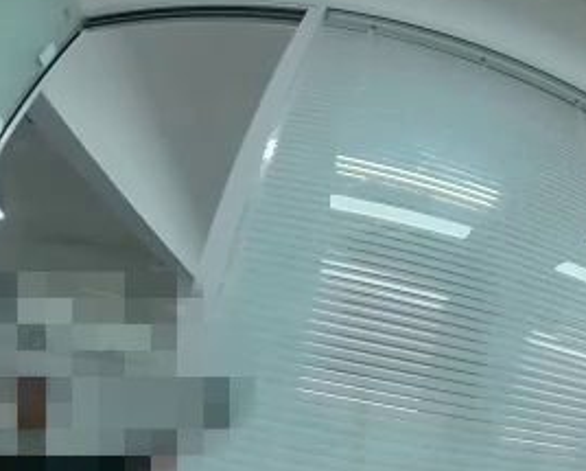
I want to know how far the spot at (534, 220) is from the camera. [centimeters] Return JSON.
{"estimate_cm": 71.3}
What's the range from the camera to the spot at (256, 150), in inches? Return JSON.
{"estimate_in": 30.8}
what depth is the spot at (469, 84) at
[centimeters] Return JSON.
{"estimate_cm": 96.1}
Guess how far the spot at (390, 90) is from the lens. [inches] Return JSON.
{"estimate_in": 36.3}
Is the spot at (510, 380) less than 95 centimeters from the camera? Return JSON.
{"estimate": true}
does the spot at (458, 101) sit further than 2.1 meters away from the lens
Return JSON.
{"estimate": false}
